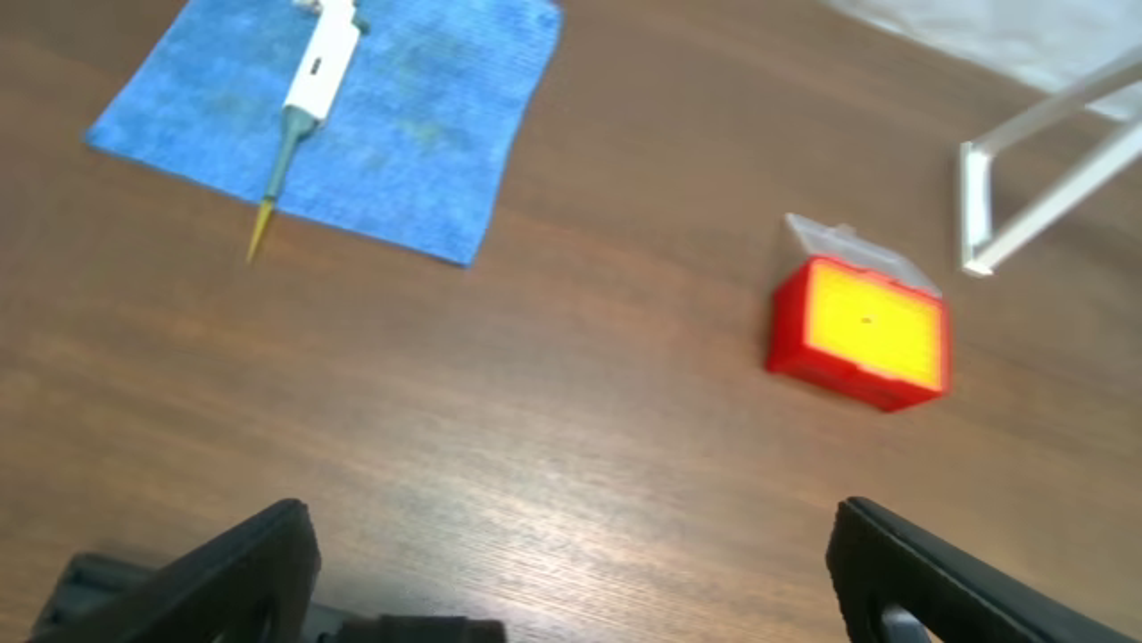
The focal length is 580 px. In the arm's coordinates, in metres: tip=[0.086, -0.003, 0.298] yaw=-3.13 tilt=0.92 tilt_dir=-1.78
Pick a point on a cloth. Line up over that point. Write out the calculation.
Cloth: at (398, 167)
Going straight down, the gripper lands at: (450, 566)
Error right in the picture ≈ -0.078 m
Error up in the picture ≈ 0.296 m
Picture right, in the arm's axes = (cos(yaw), sin(yaw)) = (cos(-3.13), sin(-3.13)) = (-1.000, -0.012)
Picture up, in the arm's axes = (-sin(yaw), cos(yaw)) = (0.012, -1.000)
Move = error right * picture right + error up * picture up = -0.078 * (-1.000, -0.012) + 0.296 * (0.012, -1.000) = (0.082, -0.295) m
Goal = tip + move = (0.086, -0.003) + (0.082, -0.295) = (0.168, -0.298) m
Distance to move = sqrt(0.082^2 + (-0.295)^2) = 0.306 m
Lined up to begin with (within 0.02 m)? 0.306 >= 0.02, so no
